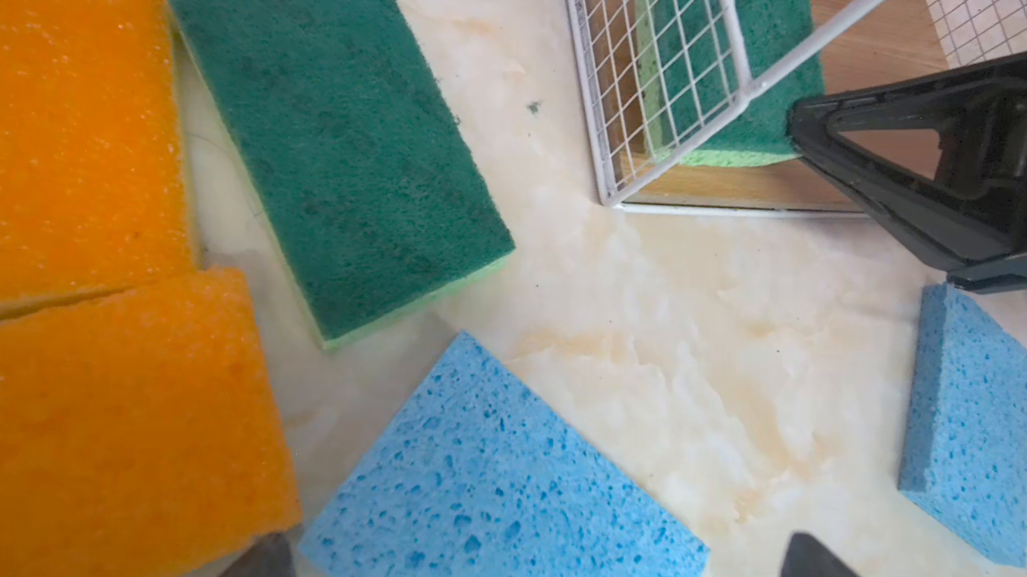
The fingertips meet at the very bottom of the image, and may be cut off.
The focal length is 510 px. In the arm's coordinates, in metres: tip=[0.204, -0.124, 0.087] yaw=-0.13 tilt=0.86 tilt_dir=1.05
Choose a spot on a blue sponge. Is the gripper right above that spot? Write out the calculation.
Blue sponge: pixel (487, 532)
Spot straight below the gripper: (435, 521)
Gap right in the image ≈ 0.017 m
Gap up in the image ≈ -0.004 m
Image right, in the arm's axes = (cos(yaw), sin(yaw)) = (cos(-0.13), sin(-0.13)) = (0.992, -0.130)
Image up, in the arm's axes = (-sin(yaw), cos(yaw)) = (0.130, 0.992)
Move = gap right × image right + gap up × image up = 0.017 × (0.992, -0.130) + (-0.004) × (0.130, 0.992) = (0.016, -0.006) m
Target = tip + move = (0.204, -0.124) + (0.016, -0.006) = (0.220, -0.130) m
Length of the move = √(0.016² + (-0.006)²) = 0.017 m
Lined up (within 0.02 m)? 0.017 < 0.02, so yes
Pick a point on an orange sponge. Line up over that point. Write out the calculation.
Orange sponge: pixel (57, 456)
Spot straight below the gripper: (435, 521)
Gap right in the image ≈ -0.091 m
Gap up in the image ≈ 0.018 m
Image right, in the arm's axes = (cos(yaw), sin(yaw)) = (cos(-0.13), sin(-0.13)) = (0.992, -0.130)
Image up, in the arm's axes = (-sin(yaw), cos(yaw)) = (0.130, 0.992)
Move = gap right × image right + gap up × image up = -0.091 × (0.992, -0.130) + 0.018 × (0.130, 0.992) = (-0.088, 0.030) m
Target = tip + move = (0.204, -0.124) + (-0.088, 0.030) = (0.116, -0.094) m
Length of the move = √((-0.088)² + 0.030²) = 0.093 m
Lined up already (within 0.02 m)? 0.093 ≥ 0.02, so no
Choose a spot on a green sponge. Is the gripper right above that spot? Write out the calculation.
Green sponge: pixel (300, 39)
Spot straight below the gripper: (435, 521)
Gap right in the image ≈ -0.054 m
Gap up in the image ≈ 0.141 m
Image right, in the arm's axes = (cos(yaw), sin(yaw)) = (cos(-0.13), sin(-0.13)) = (0.992, -0.130)
Image up, in the arm's axes = (-sin(yaw), cos(yaw)) = (0.130, 0.992)
Move = gap right × image right + gap up × image up = -0.054 × (0.992, -0.130) + 0.141 × (0.130, 0.992) = (-0.035, 0.147) m
Target = tip + move = (0.204, -0.124) + (-0.035, 0.147) = (0.169, 0.023) m
Length of the move = √((-0.035)² + 0.147²) = 0.151 m
Lined up (within 0.02 m)? 0.151 ≥ 0.02, so no
